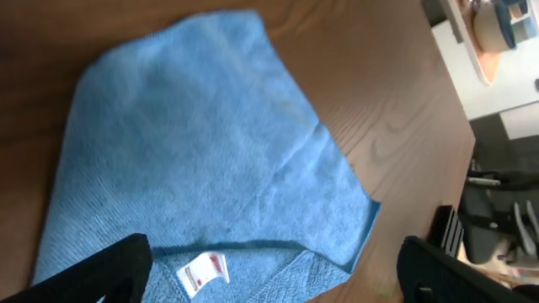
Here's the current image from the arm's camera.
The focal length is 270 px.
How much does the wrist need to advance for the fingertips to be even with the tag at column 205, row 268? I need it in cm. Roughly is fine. 6
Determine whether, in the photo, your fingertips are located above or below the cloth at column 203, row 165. Below.
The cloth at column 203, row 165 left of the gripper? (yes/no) Yes.
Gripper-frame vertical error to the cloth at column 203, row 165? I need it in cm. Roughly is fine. 3 down
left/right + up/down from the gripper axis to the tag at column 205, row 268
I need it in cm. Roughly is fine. 5 left / 8 down
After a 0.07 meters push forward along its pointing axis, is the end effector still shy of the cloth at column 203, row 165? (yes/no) Yes.
